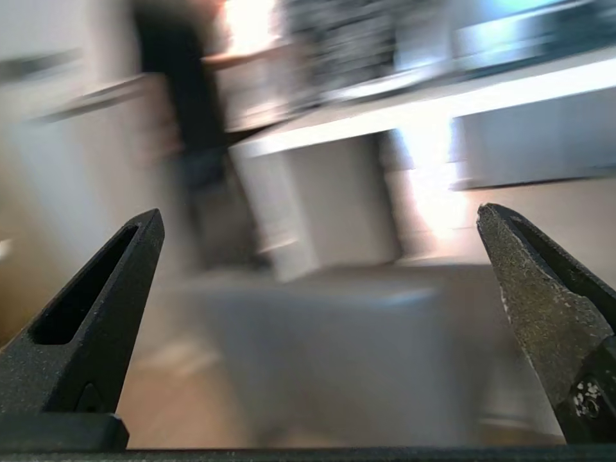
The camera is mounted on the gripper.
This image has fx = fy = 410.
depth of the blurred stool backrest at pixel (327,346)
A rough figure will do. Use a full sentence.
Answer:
The depth of the blurred stool backrest at pixel (327,346) is 0.4 metres.
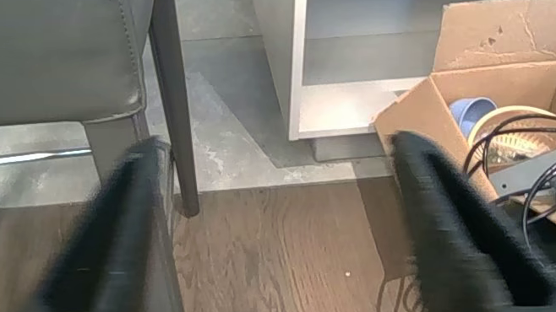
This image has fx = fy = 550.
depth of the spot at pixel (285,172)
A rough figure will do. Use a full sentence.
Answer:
The depth of the spot at pixel (285,172) is 1.1 metres.
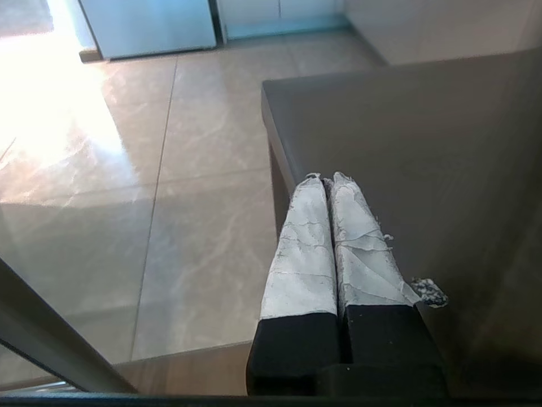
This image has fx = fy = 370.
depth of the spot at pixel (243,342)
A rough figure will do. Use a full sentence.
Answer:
The depth of the spot at pixel (243,342) is 0.8 metres.
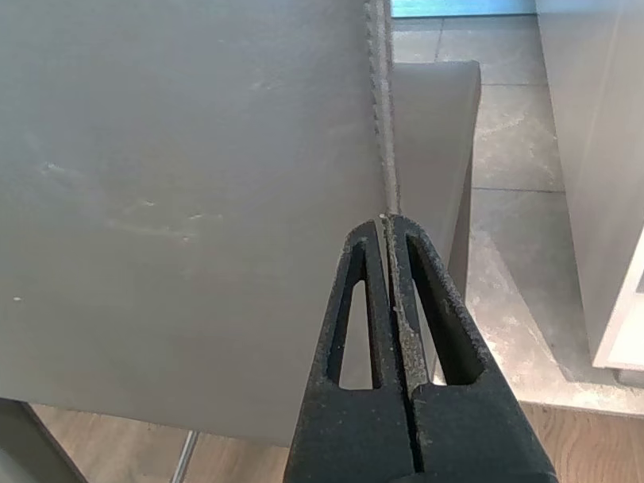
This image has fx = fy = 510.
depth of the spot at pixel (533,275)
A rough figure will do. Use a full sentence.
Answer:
The depth of the spot at pixel (533,275) is 1.0 metres.
